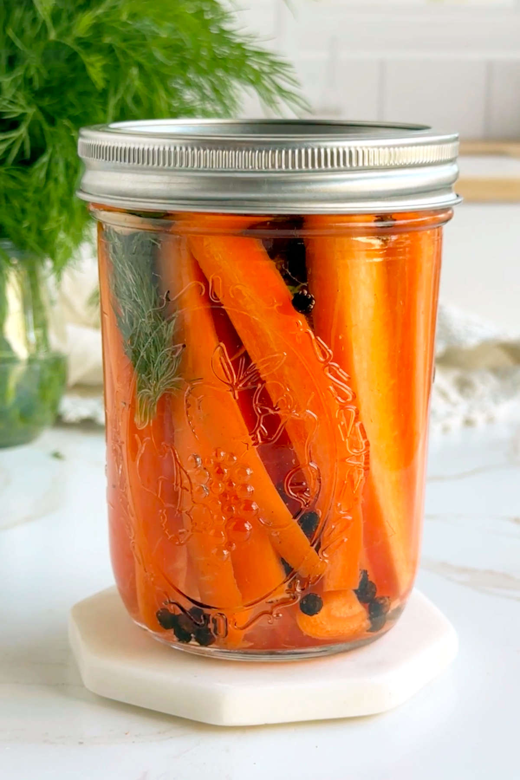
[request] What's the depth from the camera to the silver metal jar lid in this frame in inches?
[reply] 12.7
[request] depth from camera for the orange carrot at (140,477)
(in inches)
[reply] 14.1
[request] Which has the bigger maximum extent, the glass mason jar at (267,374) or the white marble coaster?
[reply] glass mason jar
